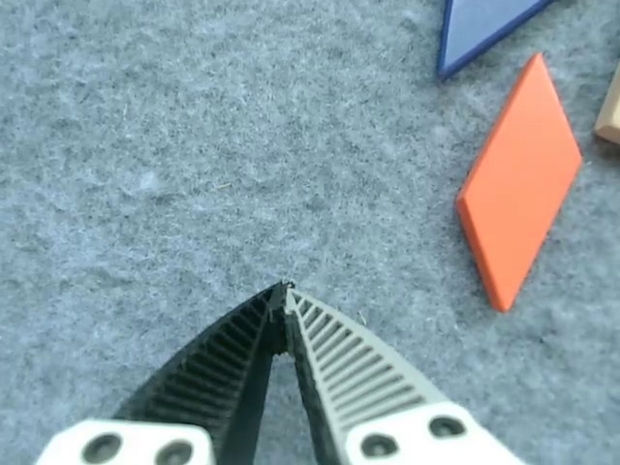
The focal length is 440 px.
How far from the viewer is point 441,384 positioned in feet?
0.421

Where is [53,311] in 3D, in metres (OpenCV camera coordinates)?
(-0.080, 0.025, 0.137)

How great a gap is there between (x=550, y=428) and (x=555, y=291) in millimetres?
39

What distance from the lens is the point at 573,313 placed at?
0.416 ft

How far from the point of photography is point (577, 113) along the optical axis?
131 millimetres

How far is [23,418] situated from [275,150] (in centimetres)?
11.5

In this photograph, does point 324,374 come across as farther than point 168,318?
No

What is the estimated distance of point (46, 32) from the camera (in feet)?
0.470

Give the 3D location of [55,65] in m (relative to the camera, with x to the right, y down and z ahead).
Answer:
(-0.082, -0.054, 0.142)

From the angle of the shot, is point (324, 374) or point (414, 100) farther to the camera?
point (414, 100)

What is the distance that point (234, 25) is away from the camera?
13.9cm

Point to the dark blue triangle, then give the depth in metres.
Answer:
[480, 23], 0.127 metres

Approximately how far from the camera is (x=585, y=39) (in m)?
0.132

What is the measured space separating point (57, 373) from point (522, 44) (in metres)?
0.175

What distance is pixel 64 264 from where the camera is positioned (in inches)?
5.44

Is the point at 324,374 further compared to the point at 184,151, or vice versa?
the point at 184,151

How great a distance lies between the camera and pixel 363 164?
0.439ft

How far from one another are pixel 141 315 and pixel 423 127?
104 mm

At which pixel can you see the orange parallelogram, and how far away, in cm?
(520, 185), 12.2 cm
